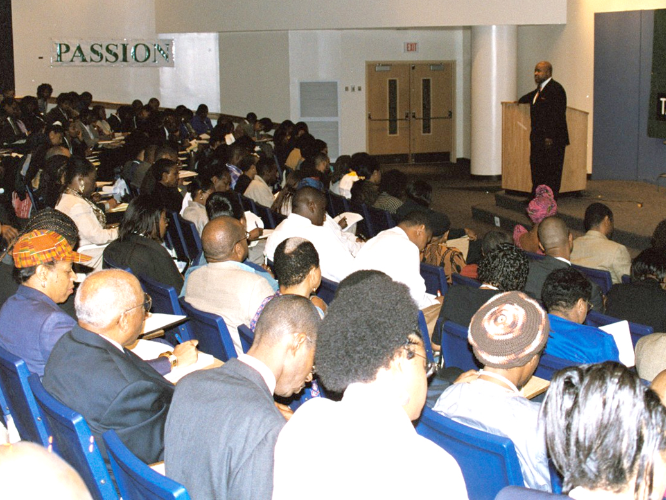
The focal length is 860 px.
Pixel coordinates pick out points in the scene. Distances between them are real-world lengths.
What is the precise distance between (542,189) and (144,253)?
3.53 meters

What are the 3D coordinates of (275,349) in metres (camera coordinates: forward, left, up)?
(2.62, 0.17, -0.30)

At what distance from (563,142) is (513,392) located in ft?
25.7

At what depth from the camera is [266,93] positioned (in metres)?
16.0

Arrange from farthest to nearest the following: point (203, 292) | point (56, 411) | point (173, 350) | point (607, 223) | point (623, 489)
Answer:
1. point (607, 223)
2. point (203, 292)
3. point (173, 350)
4. point (56, 411)
5. point (623, 489)

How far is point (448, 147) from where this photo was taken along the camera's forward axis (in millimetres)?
16556

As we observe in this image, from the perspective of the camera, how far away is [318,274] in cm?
406

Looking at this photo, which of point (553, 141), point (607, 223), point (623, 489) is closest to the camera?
point (623, 489)

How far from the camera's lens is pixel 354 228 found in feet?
25.1

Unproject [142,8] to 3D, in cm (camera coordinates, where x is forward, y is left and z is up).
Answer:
(1663, 365, 464)

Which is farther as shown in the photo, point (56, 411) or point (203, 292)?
point (203, 292)

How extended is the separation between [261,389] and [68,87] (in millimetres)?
15746

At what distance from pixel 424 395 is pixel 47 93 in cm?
1470

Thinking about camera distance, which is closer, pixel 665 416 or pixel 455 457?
pixel 665 416

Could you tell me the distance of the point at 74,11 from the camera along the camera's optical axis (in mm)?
16615

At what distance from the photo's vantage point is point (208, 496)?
2355 mm

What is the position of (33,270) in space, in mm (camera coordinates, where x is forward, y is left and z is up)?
(3670, 1268, -86)

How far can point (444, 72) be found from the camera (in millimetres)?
16276

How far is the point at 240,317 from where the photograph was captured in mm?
4228

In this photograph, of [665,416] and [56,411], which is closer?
[665,416]

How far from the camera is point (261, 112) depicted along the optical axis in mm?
16108

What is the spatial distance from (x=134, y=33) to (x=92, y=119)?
4.38m

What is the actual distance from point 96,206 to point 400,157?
1035 centimetres
